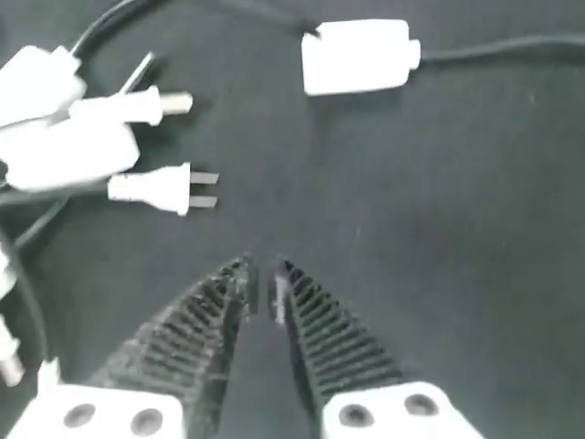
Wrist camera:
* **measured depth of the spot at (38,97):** 19.2 cm
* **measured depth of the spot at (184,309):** 10.3 cm
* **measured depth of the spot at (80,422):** 7.4 cm
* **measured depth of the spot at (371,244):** 23.7 cm
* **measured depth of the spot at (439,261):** 24.2 cm
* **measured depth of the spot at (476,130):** 22.7 cm
